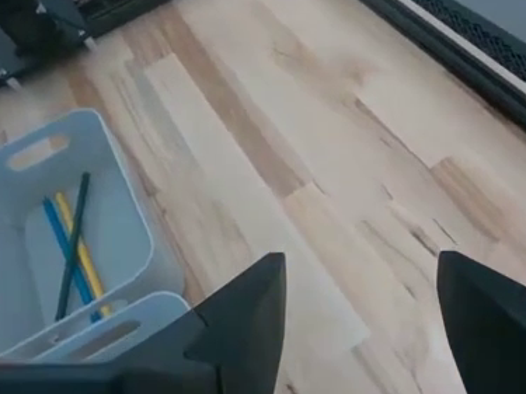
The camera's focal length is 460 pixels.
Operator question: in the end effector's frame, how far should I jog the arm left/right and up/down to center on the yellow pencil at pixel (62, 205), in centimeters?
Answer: Go 26.7 cm to the left and 11.8 cm down.
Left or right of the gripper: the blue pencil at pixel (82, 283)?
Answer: Should be left.
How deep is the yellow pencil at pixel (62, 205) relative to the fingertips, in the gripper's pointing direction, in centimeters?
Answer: Around 31.8 cm to go.
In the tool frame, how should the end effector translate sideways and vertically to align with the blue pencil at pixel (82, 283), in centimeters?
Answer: To line the gripper up with the blue pencil at pixel (82, 283) in its own frame, it should move 22.2 cm to the left and 16.5 cm down.
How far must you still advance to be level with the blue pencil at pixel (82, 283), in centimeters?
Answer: 25.0 cm.
